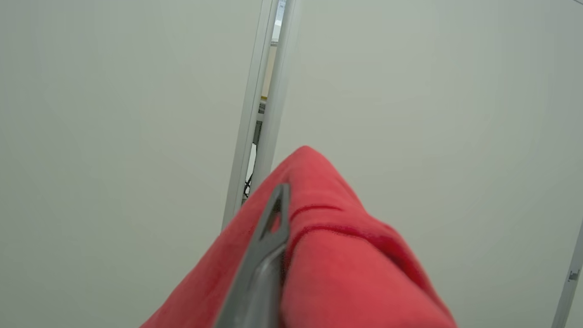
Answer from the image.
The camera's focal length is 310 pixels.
Pixel (50, 92) and pixel (363, 123) differ in depth, and the closer of them is pixel (50, 92).
Pixel (447, 196) and pixel (23, 17) differ in depth, and the closer of them is pixel (23, 17).
Pixel (128, 240) and pixel (566, 73) differ in depth, and the closer of them is pixel (128, 240).
